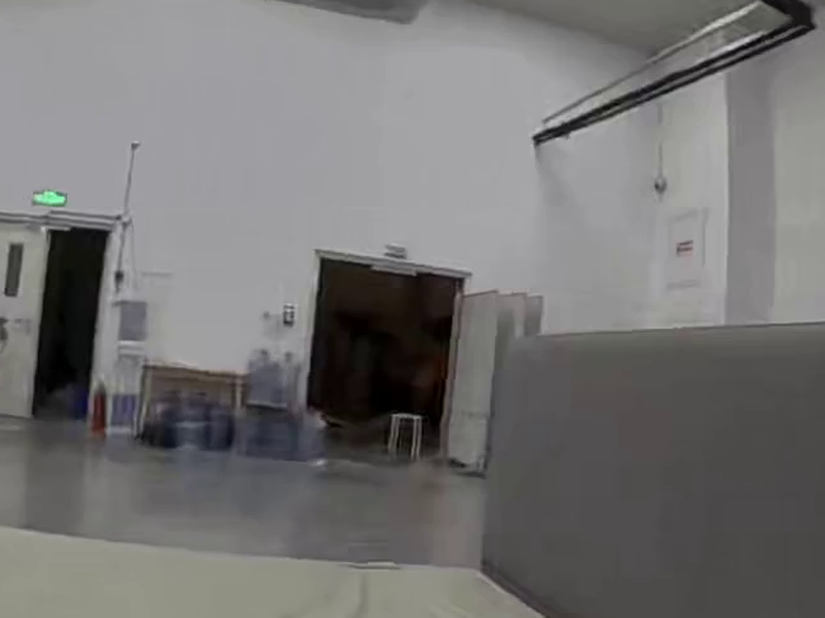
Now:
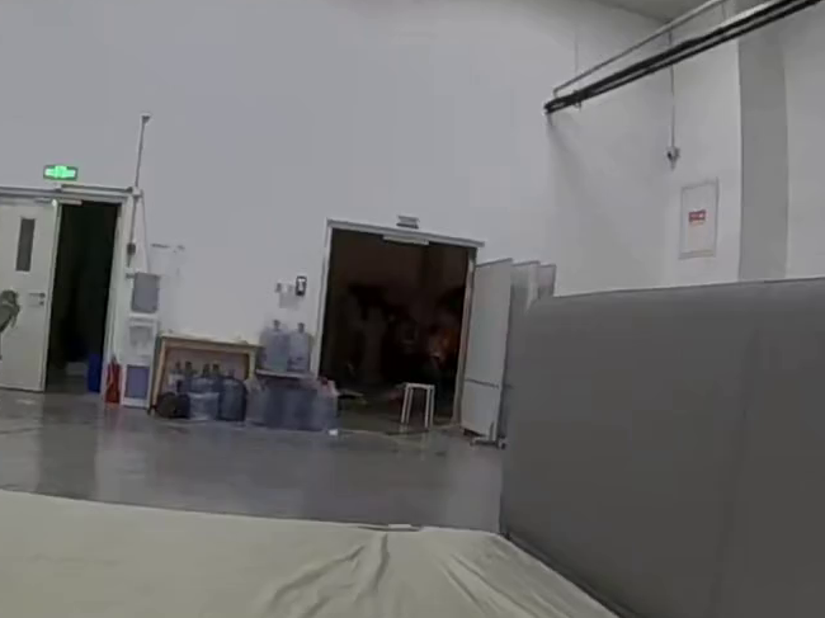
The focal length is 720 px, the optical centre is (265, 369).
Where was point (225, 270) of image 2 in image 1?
[213, 299]
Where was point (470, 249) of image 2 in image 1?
[458, 279]
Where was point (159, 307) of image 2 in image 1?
[147, 335]
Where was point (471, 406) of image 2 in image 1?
[457, 437]
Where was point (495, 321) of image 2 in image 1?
[482, 353]
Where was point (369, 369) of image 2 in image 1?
[357, 399]
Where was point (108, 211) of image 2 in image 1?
[97, 238]
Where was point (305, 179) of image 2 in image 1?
[294, 209]
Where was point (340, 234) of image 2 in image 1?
[328, 263]
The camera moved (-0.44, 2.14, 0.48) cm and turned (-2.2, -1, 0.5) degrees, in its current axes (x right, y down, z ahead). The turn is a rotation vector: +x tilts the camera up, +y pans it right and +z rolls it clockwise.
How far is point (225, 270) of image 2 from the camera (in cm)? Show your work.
Match in image 1: (213, 299)
Lens distortion: small
Corrected for the turn = (213, 299) rotated by (2.2, 1, -0.5) degrees = (225, 271)
Parallax in y = 271 - 270 = 1 px, too small to triangulate
Depth ≈ 723.6 cm
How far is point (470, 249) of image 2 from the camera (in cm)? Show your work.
Match in image 1: (458, 279)
Lens distortion: small
Corrected for the turn = (458, 279) rotated by (2.2, 1, -0.5) degrees = (472, 249)
Parallax in x = 472 - 470 = 2 px, too small to triangulate
Depth ≈ 755.5 cm
